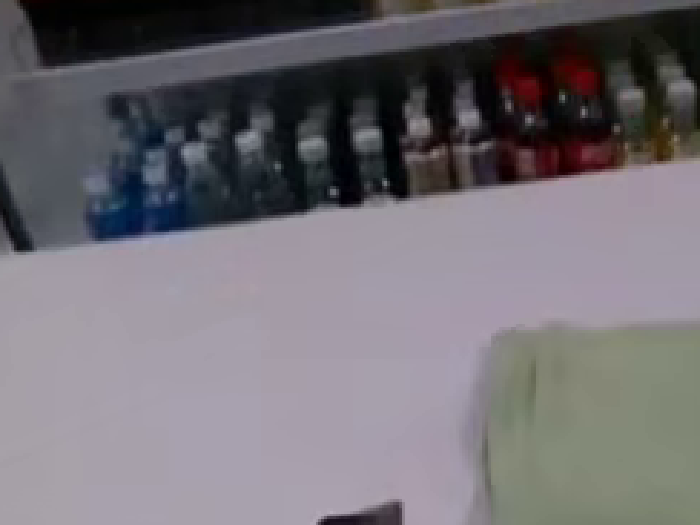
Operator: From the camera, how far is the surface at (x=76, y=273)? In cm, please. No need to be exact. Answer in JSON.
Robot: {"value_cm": 56}
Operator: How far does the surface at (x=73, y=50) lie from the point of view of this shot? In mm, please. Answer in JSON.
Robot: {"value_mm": 1265}
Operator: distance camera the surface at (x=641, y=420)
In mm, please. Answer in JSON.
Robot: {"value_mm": 349}
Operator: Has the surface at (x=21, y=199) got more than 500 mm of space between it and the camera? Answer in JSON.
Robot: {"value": true}
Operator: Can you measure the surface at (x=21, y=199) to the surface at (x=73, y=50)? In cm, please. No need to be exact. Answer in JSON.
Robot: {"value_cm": 20}
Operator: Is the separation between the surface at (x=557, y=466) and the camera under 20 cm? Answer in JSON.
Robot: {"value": false}
